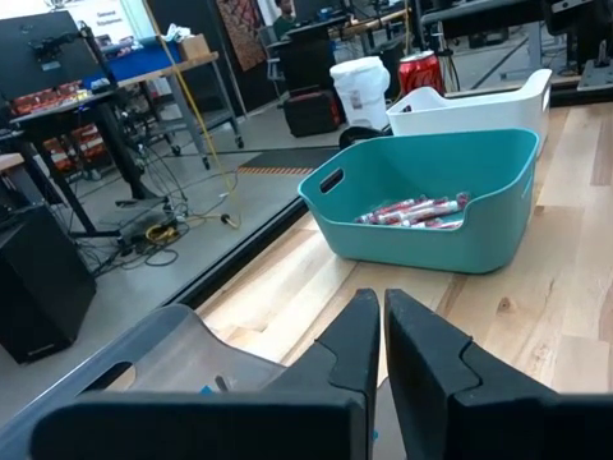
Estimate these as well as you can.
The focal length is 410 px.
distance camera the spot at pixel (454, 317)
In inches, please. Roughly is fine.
About 12 in.
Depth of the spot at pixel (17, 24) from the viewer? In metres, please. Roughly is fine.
About 2.61 m.
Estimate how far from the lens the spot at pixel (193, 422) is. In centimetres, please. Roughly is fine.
About 4 cm.
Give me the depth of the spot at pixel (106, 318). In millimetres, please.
About 2230 mm.
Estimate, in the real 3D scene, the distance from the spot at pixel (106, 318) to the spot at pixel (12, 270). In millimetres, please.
About 499 mm.
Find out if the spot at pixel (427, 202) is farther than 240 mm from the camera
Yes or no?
Yes.
